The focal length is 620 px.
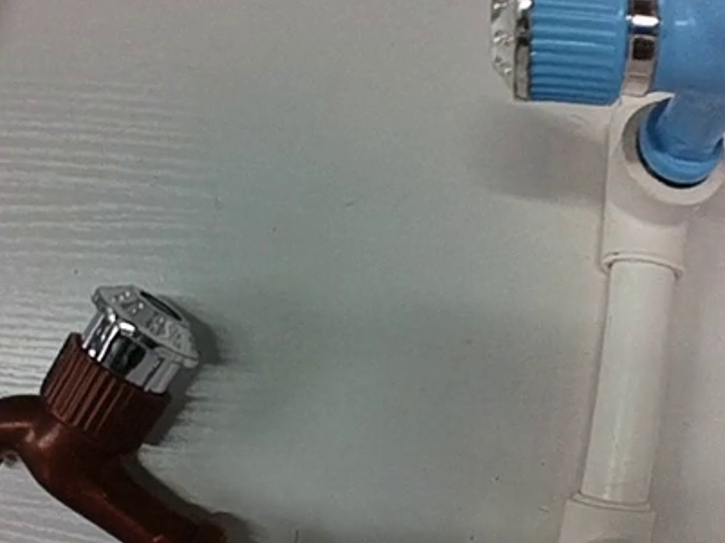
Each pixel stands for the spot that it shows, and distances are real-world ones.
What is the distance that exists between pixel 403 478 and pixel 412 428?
0.018m

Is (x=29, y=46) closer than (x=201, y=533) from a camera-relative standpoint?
No

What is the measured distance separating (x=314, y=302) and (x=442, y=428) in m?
0.063

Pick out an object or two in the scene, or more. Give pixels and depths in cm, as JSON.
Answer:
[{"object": "light blue faucet", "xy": [679, 31], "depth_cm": 11.8}, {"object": "dark red-brown faucet", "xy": [103, 439], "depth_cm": 16.9}]

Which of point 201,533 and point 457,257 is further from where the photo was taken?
point 457,257

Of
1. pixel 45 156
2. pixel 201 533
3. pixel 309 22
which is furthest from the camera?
pixel 309 22

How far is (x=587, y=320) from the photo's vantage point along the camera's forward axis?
0.231 metres

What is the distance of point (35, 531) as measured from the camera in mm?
182

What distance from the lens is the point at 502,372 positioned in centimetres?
22.1

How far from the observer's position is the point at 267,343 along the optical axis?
20.8 centimetres

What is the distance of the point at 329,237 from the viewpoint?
0.218 metres

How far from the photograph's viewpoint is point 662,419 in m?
0.231

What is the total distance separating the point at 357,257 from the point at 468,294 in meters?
0.042

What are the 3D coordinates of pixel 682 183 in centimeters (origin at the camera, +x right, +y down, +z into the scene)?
(10.4, -3.0, 18.3)

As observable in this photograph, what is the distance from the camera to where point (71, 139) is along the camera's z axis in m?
0.208

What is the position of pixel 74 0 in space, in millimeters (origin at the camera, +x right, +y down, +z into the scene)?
(-114, -112, 218)

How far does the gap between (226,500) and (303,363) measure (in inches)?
2.13

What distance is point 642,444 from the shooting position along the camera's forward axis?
19.9cm
